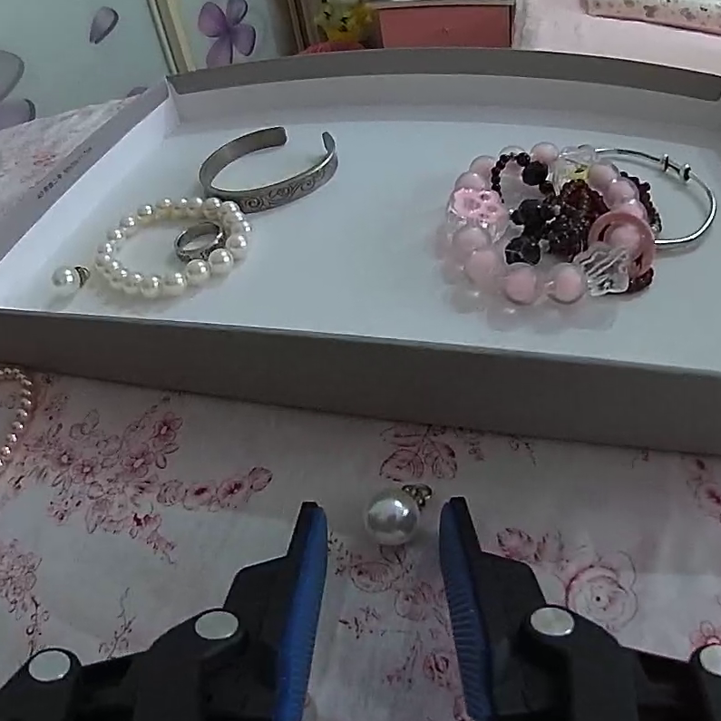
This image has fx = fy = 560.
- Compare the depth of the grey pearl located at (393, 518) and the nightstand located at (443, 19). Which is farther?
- The nightstand
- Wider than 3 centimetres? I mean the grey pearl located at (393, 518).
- No
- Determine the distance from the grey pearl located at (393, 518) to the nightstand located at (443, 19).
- About 73.1 inches
